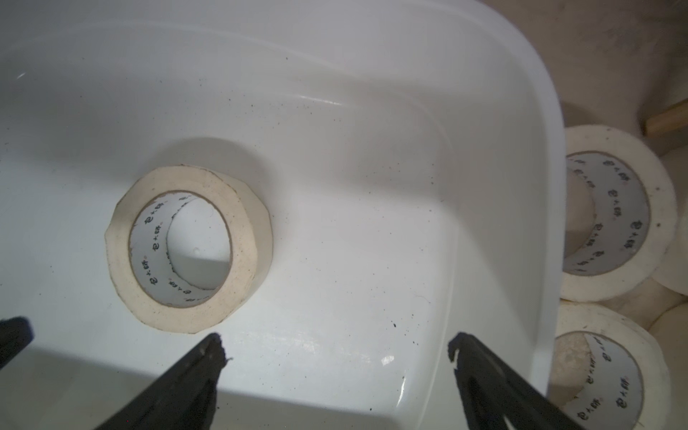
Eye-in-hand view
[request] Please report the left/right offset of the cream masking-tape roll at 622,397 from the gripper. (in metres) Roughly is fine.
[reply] 0.21 m right, roughly.
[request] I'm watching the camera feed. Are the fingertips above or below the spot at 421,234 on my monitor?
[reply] In the shot, the fingertips are below the spot at 421,234.
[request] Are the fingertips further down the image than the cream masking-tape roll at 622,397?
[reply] No.
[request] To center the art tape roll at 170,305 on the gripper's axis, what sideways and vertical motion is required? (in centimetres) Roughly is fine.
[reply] It's 13 cm left and 5 cm down in the gripper's frame.
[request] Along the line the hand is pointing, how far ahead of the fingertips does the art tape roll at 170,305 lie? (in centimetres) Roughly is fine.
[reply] 7 cm or so.
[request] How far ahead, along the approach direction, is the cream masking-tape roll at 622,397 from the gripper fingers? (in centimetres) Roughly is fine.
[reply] It's 4 cm.
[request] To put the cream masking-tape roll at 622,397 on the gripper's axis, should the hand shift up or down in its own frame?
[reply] It's down.
